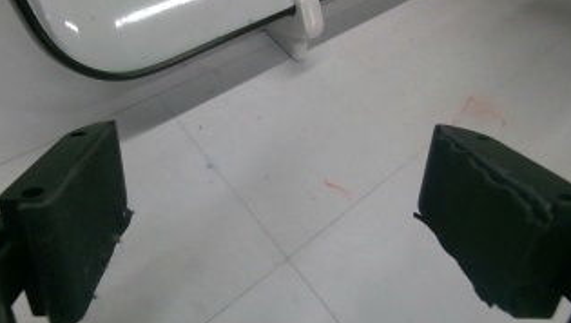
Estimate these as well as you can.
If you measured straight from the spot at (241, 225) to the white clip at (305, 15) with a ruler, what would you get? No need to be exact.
Roughly 103 mm.
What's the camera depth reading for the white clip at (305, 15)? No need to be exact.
Roughly 189 mm.
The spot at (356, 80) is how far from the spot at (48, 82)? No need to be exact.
Roughly 151 mm.
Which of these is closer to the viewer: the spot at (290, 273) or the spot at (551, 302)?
The spot at (551, 302).
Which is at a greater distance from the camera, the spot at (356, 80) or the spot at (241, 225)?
The spot at (356, 80).
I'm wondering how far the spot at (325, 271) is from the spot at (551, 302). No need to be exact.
Roughly 87 mm.
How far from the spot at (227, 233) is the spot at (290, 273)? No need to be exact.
Roughly 29 mm.
